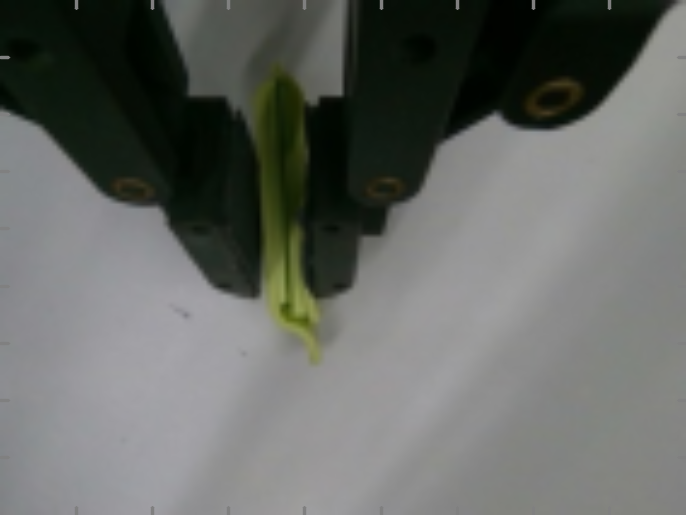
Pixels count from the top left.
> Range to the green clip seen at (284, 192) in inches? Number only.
3.7
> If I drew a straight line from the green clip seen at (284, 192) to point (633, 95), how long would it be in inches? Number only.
3.4
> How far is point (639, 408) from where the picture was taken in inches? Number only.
5.5
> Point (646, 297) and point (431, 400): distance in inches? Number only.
2.5
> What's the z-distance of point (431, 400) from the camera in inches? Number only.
5.2
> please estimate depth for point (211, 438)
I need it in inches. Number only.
5.1
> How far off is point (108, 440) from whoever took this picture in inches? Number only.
5.0
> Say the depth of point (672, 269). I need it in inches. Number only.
5.0
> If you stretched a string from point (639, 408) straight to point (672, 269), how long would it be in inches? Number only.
1.7
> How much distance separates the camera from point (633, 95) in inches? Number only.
4.4
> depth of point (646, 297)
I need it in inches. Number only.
5.0
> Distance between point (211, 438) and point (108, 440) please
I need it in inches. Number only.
1.1
